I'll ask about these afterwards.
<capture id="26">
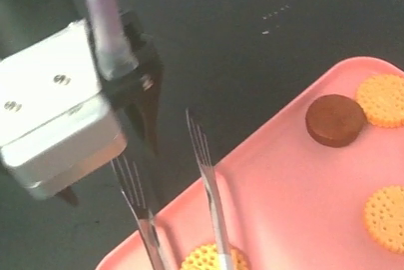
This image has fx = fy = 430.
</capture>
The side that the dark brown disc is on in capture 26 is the right.
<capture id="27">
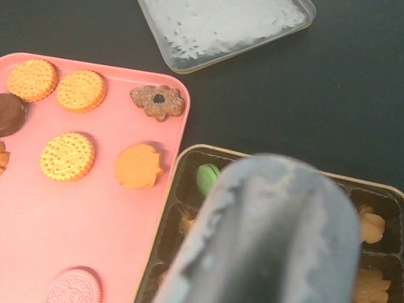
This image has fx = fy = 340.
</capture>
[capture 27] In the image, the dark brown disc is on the left.
